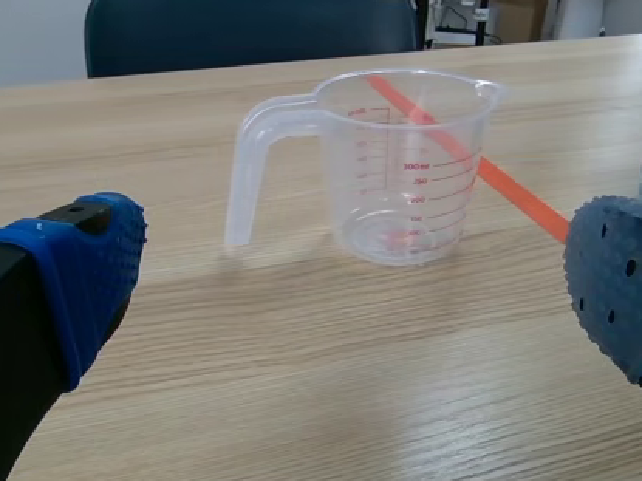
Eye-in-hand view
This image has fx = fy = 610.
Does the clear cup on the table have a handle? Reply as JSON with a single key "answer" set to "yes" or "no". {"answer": "yes"}
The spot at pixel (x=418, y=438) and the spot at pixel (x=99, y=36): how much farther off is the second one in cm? Approximately 48.7 cm.
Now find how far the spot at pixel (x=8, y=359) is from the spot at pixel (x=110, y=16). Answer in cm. That's roughly 74.2 cm.
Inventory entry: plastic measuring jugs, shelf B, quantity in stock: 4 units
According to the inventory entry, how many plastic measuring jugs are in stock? 4 units
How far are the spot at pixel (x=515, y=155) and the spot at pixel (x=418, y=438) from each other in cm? Around 29.3 cm, point to point.
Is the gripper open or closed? The gripper is open.
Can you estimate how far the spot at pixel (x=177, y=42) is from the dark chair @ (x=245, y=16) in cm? ~9.7 cm
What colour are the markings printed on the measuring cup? The markings on the measuring cup are red.
